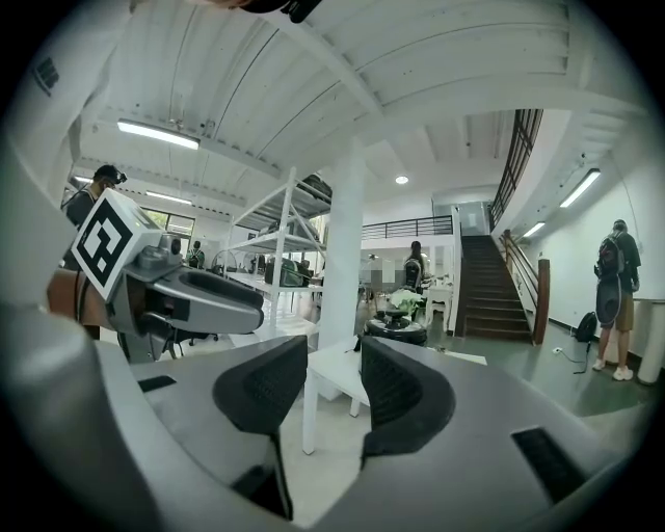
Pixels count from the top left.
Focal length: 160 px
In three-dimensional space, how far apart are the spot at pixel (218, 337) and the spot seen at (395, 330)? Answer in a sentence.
The 3D distance between the spot at pixel (218, 337) and the spot seen at (395, 330) comes to 2.71 m.
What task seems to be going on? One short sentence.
A gripper is held open in a large indoor room without holding anything, so no specific task is clear.
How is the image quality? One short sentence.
It is a wide fisheye view with dark corners, indoor lighting and slightly soft detail.
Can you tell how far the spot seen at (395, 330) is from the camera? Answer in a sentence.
The spot seen at (395, 330) sits 0.52 m from the camera.
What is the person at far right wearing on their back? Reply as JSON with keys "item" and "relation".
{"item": "backpack", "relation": "on the person's back"}
